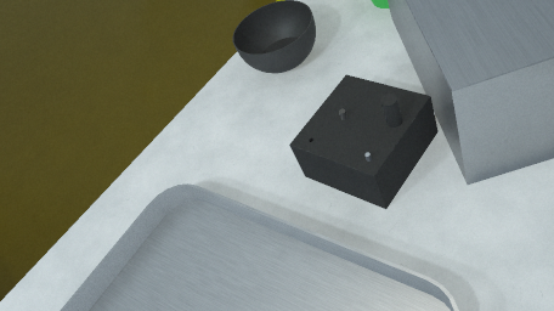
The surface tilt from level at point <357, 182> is 90 degrees.
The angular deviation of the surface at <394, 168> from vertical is 0 degrees.
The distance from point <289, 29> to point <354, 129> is 9in.
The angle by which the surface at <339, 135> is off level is 0 degrees.
